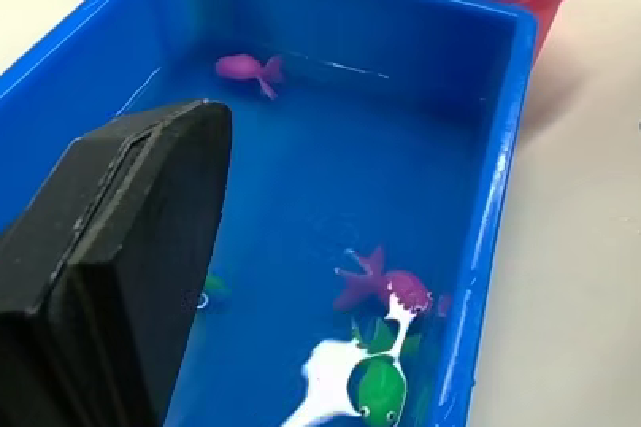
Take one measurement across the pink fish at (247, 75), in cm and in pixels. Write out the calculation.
True size ≈ 3.5 cm
Endpoints: (219, 74), (282, 78)
Apparent size = √((282 - 219)² + (78 - 74)²) = 63 px
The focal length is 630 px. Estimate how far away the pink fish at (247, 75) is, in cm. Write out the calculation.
Depth = focal length · true size / apparent size = 630 · 3.5 / 63 = 35.0 cm
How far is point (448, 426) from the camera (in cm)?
17.0
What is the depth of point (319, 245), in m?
0.280
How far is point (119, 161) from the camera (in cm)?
6.9
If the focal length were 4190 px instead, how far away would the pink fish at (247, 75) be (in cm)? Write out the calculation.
Depth = focal length · true size / apparent size = 4190 · 3.5 / 63 = 232.8 cm
